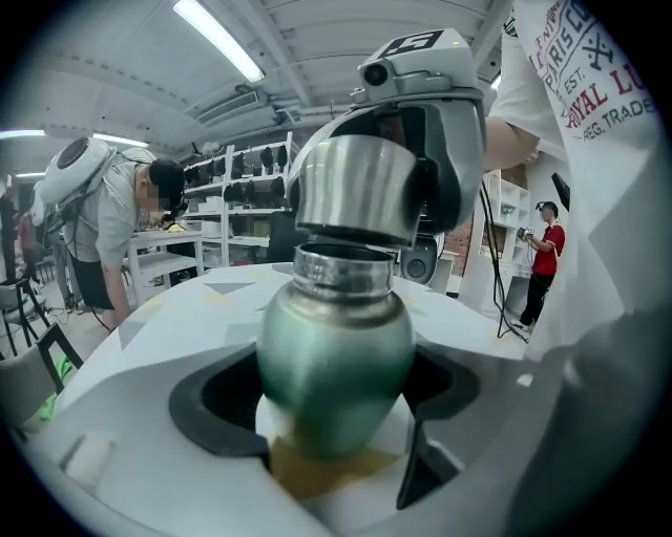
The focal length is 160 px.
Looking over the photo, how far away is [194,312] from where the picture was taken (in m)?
0.19

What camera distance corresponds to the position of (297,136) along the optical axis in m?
2.16

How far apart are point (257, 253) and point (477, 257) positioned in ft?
10.83

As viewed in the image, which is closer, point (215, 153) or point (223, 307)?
point (223, 307)

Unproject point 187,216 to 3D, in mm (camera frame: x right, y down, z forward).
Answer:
(-2591, -876, 2198)

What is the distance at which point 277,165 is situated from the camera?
5.670 feet

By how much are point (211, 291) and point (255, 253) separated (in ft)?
7.66

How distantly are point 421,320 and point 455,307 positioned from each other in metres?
0.12

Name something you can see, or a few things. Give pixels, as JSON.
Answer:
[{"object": "lid", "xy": [352, 189]}, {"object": "green travel cup", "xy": [337, 325]}, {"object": "patterned table", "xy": [177, 314]}]

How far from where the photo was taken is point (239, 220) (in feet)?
7.52

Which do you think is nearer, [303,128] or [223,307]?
[223,307]

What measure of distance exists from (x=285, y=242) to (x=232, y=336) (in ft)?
5.15

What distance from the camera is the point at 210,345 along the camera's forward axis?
0.461ft

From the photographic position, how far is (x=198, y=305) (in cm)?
20.7

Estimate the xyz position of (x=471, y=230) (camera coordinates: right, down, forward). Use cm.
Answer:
(216.9, -53.4, 191.5)

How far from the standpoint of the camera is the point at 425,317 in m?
0.24

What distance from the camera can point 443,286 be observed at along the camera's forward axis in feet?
5.66

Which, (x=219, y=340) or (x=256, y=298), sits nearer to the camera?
(x=219, y=340)
